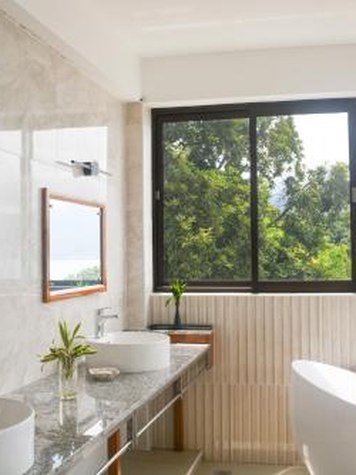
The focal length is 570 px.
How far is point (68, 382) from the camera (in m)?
2.160
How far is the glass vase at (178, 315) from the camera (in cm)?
362.7
